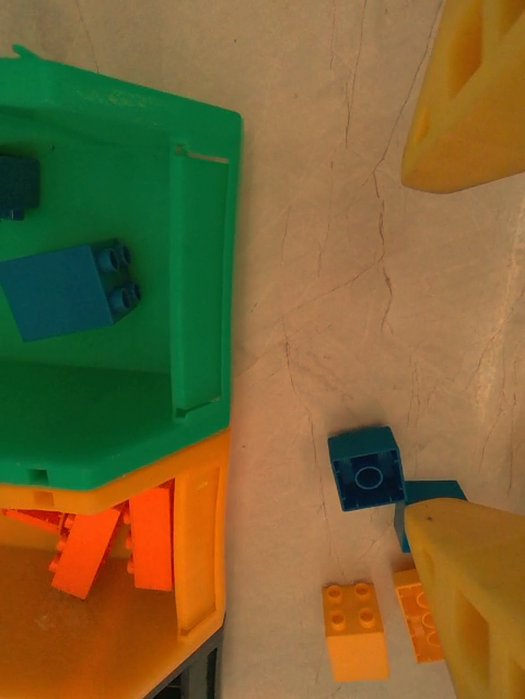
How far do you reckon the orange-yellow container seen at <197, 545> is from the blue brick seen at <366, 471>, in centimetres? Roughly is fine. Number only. 9
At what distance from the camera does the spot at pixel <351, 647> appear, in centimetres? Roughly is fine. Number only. 23
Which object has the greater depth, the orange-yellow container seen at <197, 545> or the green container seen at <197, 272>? orange-yellow container
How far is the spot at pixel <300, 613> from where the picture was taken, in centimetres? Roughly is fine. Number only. 27
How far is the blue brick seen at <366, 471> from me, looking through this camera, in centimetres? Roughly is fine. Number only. 21
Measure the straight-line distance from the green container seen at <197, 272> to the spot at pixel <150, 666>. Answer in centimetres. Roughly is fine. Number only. 18
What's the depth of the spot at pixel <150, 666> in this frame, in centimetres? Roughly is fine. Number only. 20
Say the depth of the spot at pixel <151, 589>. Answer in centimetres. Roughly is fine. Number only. 23
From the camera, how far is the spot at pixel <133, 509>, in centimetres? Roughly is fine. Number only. 20
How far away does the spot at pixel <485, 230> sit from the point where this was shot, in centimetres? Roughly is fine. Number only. 18
